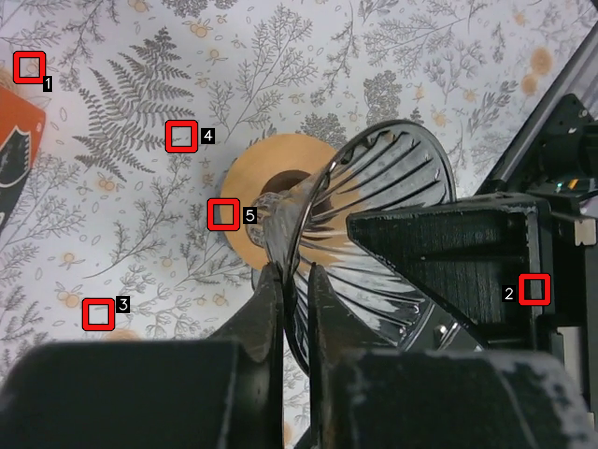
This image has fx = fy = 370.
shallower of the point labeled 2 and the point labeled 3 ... the point labeled 2
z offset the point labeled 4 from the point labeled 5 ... 8.8 centimetres
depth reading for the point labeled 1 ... 33.1 centimetres
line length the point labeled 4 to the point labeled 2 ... 33.6 centimetres
